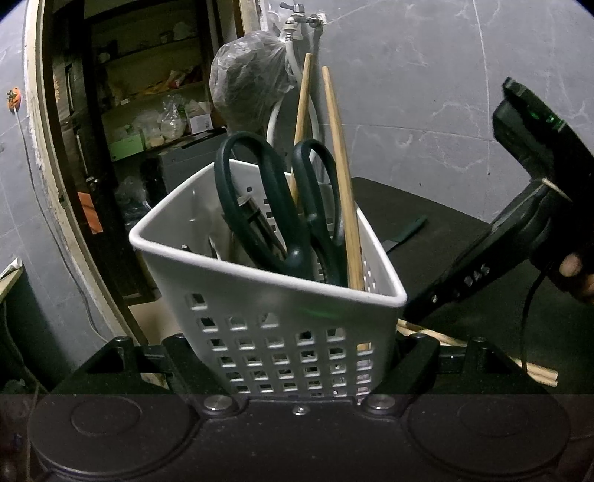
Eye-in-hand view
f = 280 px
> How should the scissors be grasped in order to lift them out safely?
By the handle loops, pulling upward
> Find the depth of the spot at pixel <196, 95>. Roughly is fine.
1653 millimeters.
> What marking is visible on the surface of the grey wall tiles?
Pale, marble-like veining
> I'm trying to tell which is farther from the camera, the white hose near <290, 52> or the white perforated basket near <281, 307>.
The white hose.
> Which of the spot at pixel <228, 71> and the spot at pixel <330, 289> is at the front, depth-wise?
The spot at pixel <330, 289>.
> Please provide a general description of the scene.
A container holding scissors and slender wooden sticks stands on a dark surface in front of a grey tiled wall, with more sticks lying nearby. A hand at the right holds a black device, and a tap with a pipe is fixed to the wall behind. At the left, a doorway reveals cluttered shelves in another room.
